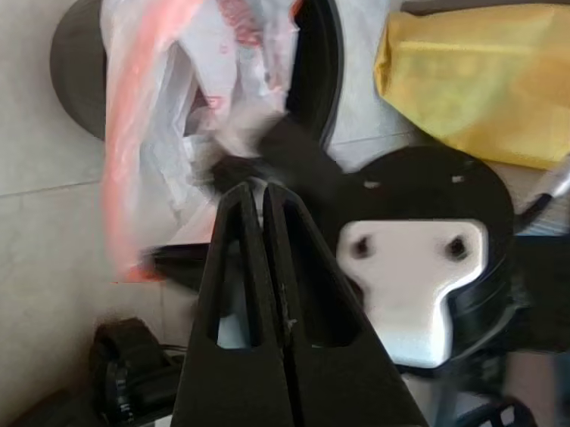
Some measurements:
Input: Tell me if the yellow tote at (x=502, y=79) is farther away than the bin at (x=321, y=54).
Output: yes
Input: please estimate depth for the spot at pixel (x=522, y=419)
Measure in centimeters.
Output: approx. 65.8 cm
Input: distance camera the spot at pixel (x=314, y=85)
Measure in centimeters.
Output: approx. 51.3 cm
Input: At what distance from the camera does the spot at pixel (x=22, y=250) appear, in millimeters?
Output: approx. 605 mm
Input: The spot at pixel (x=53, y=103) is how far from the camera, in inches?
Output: approx. 23.2 in
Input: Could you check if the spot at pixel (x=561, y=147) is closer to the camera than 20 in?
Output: no
